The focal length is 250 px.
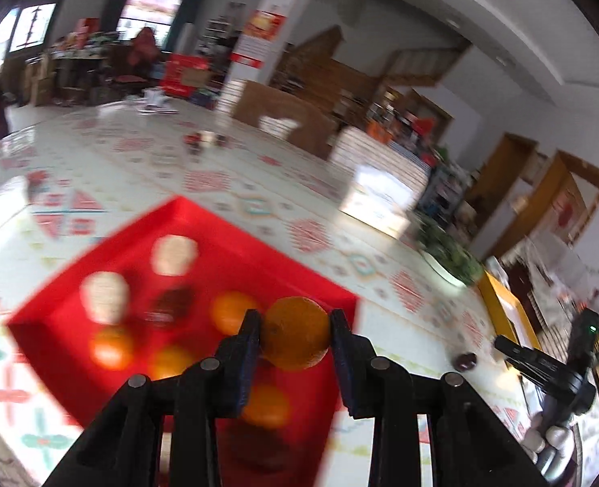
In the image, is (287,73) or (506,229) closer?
(506,229)

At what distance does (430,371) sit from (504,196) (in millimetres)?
3451

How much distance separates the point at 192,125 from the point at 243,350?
630 millimetres

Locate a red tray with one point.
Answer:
[74,335]

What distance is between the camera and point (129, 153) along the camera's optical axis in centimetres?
33.9

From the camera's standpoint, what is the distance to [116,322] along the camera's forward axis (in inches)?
5.59

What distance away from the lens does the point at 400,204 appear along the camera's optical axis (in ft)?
1.630

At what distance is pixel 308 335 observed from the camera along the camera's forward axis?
4.06 inches

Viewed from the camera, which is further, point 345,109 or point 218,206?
point 345,109

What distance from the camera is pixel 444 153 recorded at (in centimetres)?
393.0

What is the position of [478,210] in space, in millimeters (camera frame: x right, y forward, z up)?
(2707, 3025, 519)

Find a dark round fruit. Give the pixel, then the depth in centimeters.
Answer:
(465, 361), 27.0 centimeters

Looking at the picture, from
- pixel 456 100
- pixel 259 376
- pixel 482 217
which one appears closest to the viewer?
pixel 259 376

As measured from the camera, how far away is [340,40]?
3726 mm

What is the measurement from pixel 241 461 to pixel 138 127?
60.8cm

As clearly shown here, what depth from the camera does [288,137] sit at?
2.951 feet

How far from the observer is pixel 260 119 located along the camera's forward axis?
34.53 inches

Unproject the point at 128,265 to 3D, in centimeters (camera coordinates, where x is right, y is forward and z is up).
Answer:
(-16.3, 19.6, -2.0)

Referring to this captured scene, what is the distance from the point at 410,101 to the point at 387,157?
3.894 m
